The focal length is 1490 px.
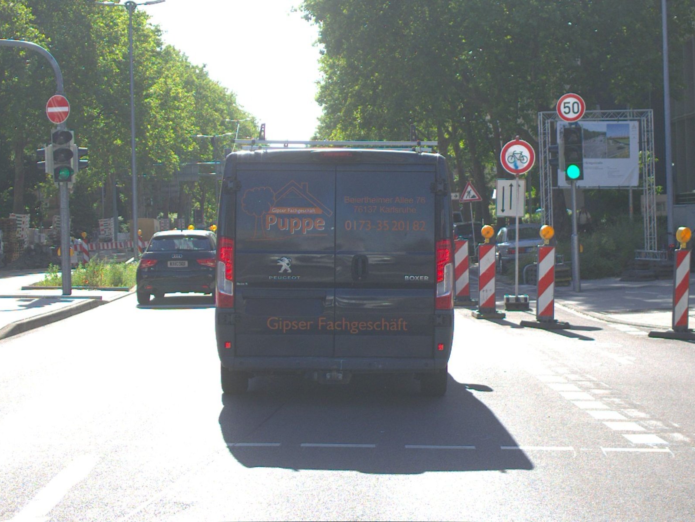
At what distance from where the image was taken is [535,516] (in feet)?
26.6

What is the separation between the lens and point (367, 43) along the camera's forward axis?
48.2 meters

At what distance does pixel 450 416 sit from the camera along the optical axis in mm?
12406

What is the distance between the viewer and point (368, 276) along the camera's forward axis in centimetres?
1203

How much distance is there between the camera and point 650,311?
24.9 meters

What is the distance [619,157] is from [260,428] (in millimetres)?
24461

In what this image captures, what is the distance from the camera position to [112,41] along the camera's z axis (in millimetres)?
76394

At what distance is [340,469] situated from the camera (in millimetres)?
9546

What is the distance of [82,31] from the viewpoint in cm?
7542

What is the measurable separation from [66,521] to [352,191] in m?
4.85

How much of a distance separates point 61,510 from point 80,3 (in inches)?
2718

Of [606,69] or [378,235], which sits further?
[606,69]

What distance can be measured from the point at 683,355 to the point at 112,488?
34.9 feet

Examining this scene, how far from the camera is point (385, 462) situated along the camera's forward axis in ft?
32.2

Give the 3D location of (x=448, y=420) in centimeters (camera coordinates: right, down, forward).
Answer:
(81, 126, 1184)

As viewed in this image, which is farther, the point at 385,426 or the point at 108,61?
the point at 108,61

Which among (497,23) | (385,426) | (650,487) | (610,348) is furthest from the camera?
(497,23)

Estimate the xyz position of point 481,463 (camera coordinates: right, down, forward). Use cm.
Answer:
(88, 133, 986)

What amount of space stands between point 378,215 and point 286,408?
5.86 ft

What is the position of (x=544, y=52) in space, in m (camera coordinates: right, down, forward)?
(7.17, -7.51, 54.02)

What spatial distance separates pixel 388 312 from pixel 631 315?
12.7m

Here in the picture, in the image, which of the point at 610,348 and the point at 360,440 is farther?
the point at 610,348

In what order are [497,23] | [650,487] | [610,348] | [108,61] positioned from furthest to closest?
[108,61] > [497,23] > [610,348] > [650,487]
